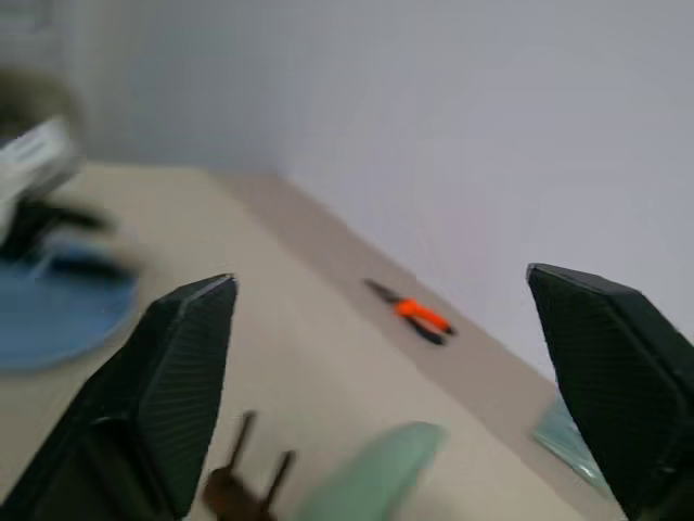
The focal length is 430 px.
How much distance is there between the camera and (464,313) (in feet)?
2.22

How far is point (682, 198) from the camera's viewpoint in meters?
0.49

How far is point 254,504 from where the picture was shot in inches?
11.50

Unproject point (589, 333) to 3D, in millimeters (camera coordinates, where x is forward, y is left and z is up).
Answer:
(77, -45, -13)

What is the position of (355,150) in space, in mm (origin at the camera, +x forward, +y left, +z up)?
(783, -26, 200)

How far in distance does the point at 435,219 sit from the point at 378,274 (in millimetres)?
134

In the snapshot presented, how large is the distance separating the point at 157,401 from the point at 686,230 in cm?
60.9

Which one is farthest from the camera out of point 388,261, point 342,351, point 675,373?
point 388,261

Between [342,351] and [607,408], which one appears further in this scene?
[342,351]

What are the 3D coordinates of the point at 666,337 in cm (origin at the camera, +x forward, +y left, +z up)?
(6.5, -5.0, -1.2)

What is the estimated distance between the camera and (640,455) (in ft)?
0.21

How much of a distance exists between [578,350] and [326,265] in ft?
2.04

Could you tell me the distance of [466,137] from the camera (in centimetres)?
65.3

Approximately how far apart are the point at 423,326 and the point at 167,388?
1.889 ft

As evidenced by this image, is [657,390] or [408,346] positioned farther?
[408,346]

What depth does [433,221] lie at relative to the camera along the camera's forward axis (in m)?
0.70

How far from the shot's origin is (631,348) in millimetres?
66

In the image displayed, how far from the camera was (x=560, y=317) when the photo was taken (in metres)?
0.09

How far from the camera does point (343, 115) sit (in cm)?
79.2

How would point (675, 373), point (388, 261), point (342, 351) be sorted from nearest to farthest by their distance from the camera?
point (675, 373)
point (342, 351)
point (388, 261)

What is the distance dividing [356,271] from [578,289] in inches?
25.27

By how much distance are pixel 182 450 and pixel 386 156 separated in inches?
28.17

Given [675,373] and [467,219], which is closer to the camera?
[675,373]
